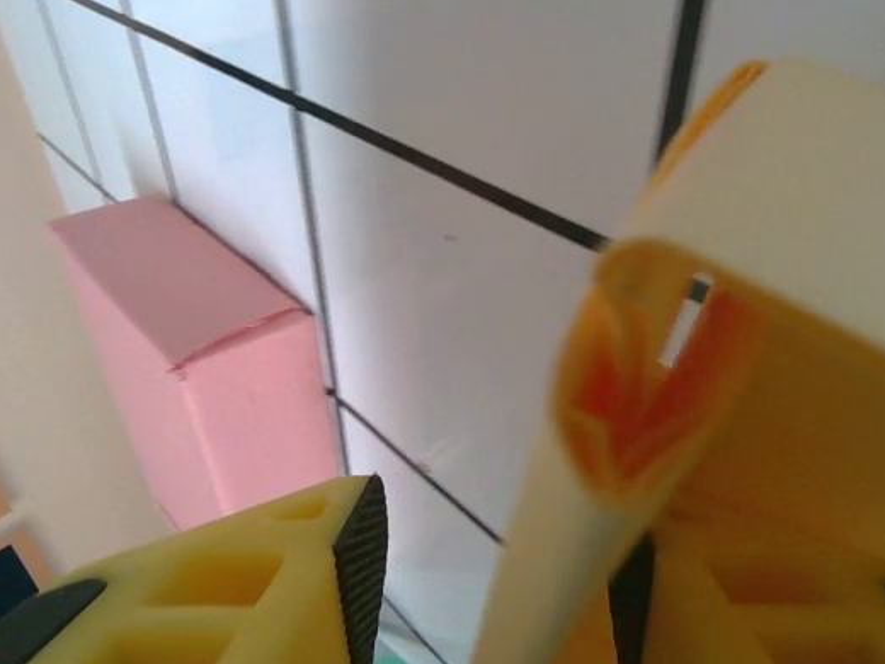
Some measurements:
gripper lateral delta to the pink box at (206, 348) (m) ... 0.08 to the left
the pink box at (206, 348) camera range (m) ... 0.19
